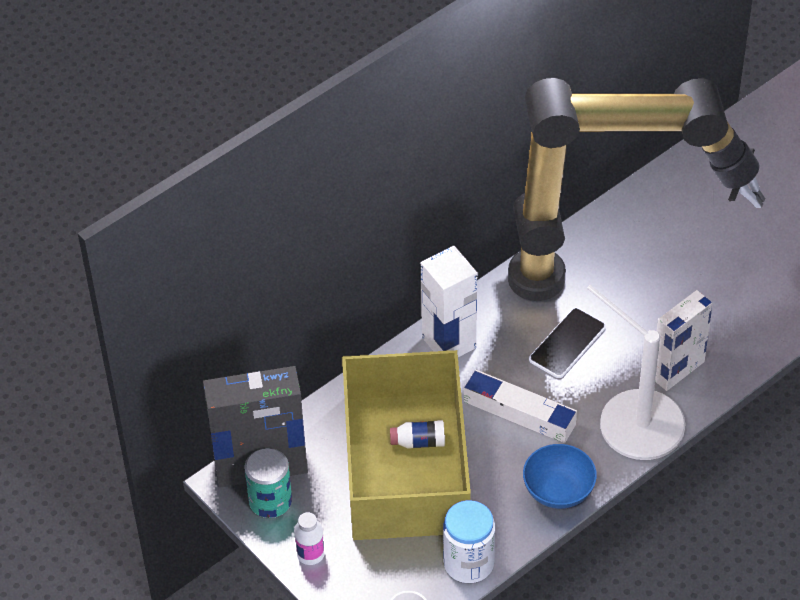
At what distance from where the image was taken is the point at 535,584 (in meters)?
4.430

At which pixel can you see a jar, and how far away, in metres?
[469, 541], 3.627 metres

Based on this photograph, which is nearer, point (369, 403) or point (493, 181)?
point (369, 403)

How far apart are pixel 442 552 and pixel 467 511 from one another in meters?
0.139

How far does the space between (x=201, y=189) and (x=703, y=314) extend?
899mm

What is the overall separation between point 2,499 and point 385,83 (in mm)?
1328

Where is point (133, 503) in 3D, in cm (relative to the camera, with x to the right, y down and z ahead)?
(-49.5, 37.8, 415.7)

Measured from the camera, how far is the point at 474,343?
13.197 feet

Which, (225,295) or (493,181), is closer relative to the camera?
(225,295)

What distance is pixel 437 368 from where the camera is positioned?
3.912 metres

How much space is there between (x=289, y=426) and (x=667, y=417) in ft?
2.207

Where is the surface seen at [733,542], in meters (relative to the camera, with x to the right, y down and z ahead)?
(0.668, 0.486, 4.483)

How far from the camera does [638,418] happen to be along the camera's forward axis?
3.888m

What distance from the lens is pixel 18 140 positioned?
5.215 metres

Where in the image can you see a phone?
(567, 342)

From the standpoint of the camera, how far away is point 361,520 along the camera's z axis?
3.739m

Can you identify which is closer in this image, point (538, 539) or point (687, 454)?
point (538, 539)

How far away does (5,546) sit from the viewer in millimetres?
4511

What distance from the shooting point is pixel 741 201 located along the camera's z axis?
4.245 metres
